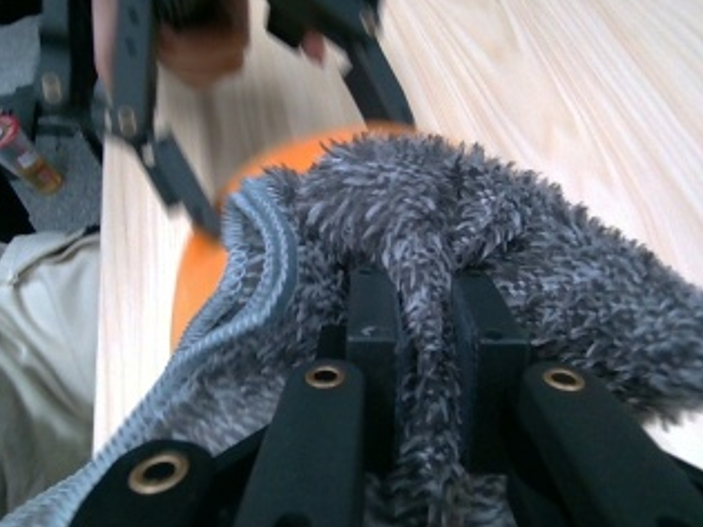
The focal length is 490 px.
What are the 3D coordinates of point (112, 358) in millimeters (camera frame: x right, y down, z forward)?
(-103, 41, 214)

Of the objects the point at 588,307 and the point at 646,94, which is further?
the point at 646,94

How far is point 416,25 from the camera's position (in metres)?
0.317

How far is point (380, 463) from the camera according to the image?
0.077m

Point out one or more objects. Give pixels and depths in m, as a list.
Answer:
- grey fuzzy cloth [518, 253]: 0.104 m

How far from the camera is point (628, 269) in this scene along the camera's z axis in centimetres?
9.6

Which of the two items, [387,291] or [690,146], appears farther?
[690,146]

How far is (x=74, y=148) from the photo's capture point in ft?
4.069

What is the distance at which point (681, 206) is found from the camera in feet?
0.762

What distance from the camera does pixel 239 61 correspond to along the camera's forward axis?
9.00 inches

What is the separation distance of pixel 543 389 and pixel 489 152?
0.213 metres

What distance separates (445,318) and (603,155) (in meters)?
0.211

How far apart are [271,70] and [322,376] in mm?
274

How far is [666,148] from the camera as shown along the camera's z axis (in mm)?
251

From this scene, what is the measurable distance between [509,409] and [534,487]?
11mm

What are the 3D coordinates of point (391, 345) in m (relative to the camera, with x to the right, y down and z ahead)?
(0.006, 0.012, 0.074)

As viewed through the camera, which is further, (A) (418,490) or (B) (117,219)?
(B) (117,219)

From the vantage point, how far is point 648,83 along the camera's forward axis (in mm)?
276
